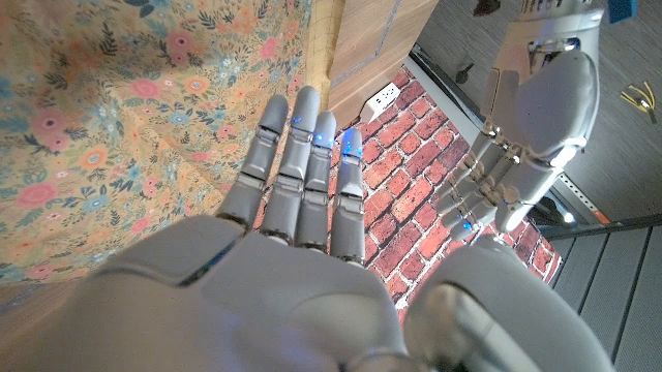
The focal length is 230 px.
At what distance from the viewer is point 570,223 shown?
182.8 cm

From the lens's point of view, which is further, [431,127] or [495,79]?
[431,127]

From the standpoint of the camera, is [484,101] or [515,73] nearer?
[515,73]

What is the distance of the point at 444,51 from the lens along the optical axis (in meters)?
1.698

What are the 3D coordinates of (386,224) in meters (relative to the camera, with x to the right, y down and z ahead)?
(0.160, 0.089, 0.717)

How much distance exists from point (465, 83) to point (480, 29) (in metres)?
0.353

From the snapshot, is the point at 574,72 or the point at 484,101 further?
the point at 484,101

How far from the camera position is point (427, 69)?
1830mm

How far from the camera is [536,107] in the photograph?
0.192m

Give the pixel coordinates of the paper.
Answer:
(93,134)

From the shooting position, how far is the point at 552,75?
18.0 centimetres

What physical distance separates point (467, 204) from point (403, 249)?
47.2 cm

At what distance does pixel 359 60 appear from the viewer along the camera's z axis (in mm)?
499

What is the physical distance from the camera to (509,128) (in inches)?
8.62

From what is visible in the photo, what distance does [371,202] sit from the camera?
0.727 m

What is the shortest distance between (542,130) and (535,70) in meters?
0.047

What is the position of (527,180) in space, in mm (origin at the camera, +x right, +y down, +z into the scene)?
(174, -12, 208)

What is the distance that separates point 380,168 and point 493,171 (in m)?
0.535
